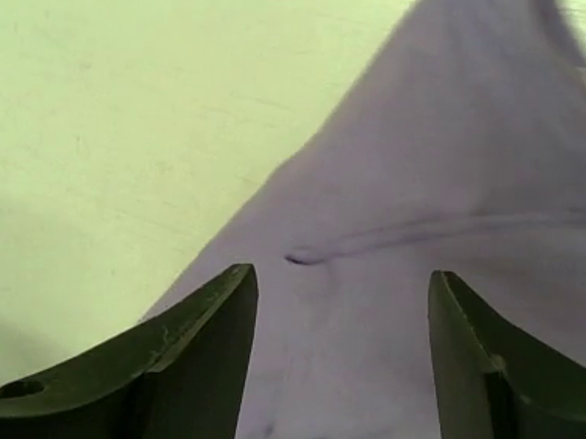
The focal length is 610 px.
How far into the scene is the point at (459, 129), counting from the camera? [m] 0.263 m.
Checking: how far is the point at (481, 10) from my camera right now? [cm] 24.7 cm.
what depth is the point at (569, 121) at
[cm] 24.2 cm.
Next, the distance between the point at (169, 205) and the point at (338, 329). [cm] 11.5 cm.
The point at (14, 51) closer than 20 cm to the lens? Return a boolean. False
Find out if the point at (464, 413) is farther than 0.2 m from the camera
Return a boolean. False
